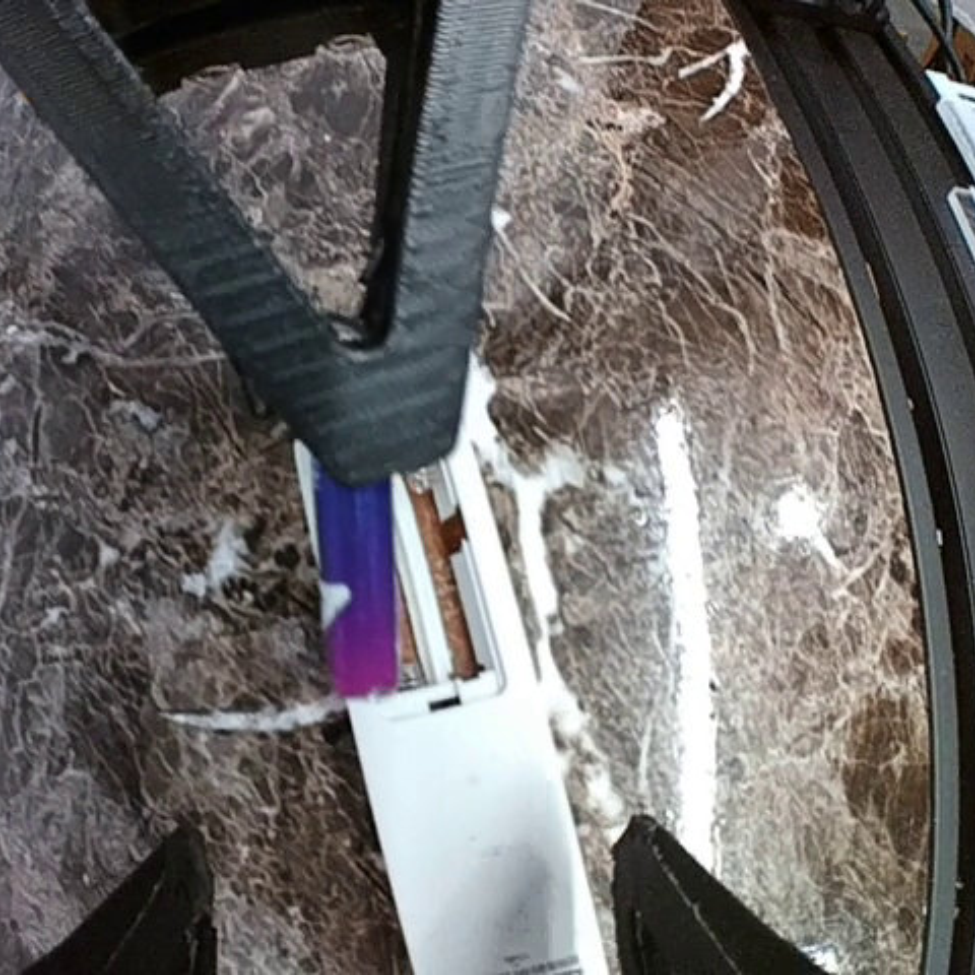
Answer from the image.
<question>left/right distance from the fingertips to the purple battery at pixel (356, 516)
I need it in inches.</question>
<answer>Left by 0.3 inches</answer>
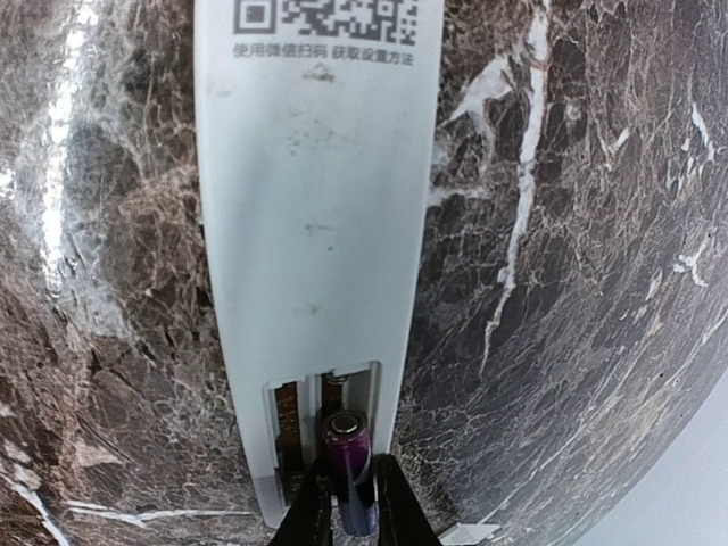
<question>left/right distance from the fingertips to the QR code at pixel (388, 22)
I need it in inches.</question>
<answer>Right by 0.2 inches</answer>
